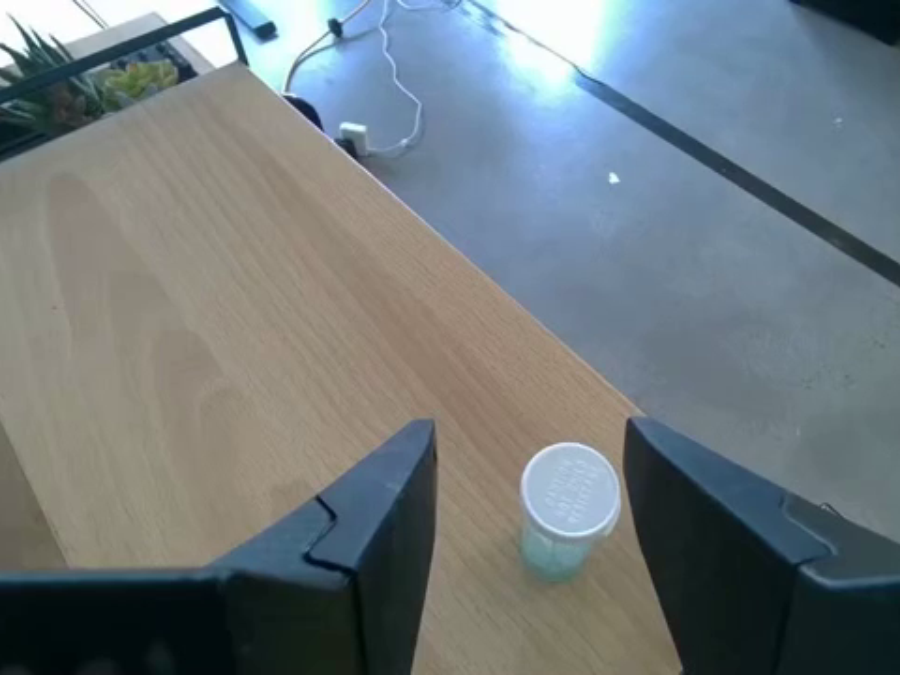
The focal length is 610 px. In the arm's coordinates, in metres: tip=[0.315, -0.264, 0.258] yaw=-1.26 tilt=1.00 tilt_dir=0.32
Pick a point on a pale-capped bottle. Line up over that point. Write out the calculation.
Pale-capped bottle: at (569, 507)
Spot straight below the gripper: (520, 601)
Gap right in the image ≈ 0.011 m
Gap up in the image ≈ 0.009 m
Image right, in the arm's axes = (cos(yaw), sin(yaw)) = (cos(-1.26), sin(-1.26)) = (0.306, -0.952)
Image up, in the arm's axes = (-sin(yaw), cos(yaw)) = (0.952, 0.306)
Move = gap right × image right + gap up × image up = 0.011 × (0.306, -0.952) + 0.009 × (0.952, 0.306) = (0.012, -0.008) m
Target = tip + move = (0.315, -0.264) + (0.012, -0.008) = (0.327, -0.272) m
Distance to move = √(0.012² + (-0.008)²) = 0.014 m
Lined up to begin with (within 0.02 m)? 0.014 < 0.02, so yes
